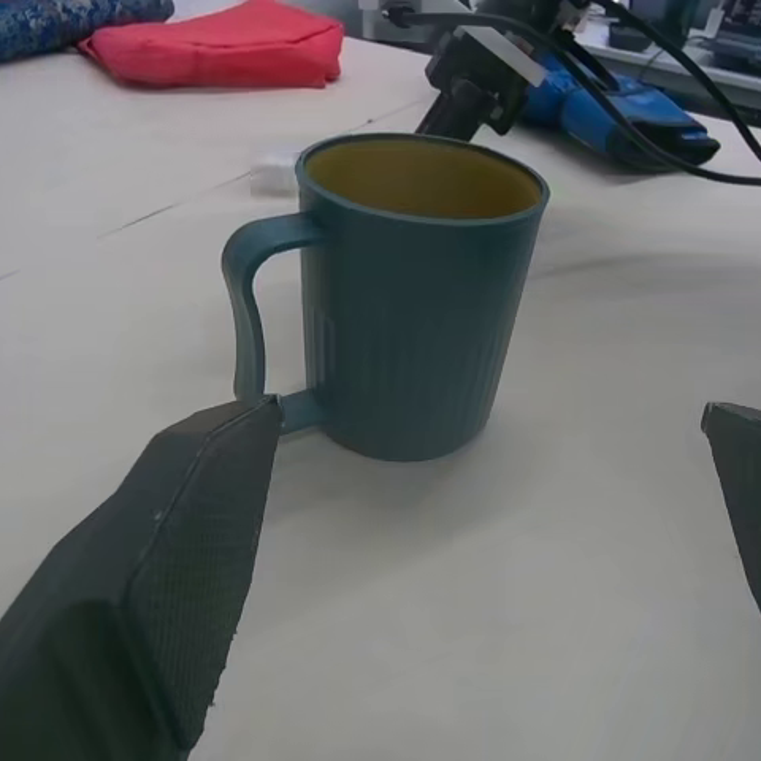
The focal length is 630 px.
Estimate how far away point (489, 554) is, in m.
0.20
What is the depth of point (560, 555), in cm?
19.9
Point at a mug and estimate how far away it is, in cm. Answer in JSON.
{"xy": [414, 302], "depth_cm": 18.2}
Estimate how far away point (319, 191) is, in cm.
17.3
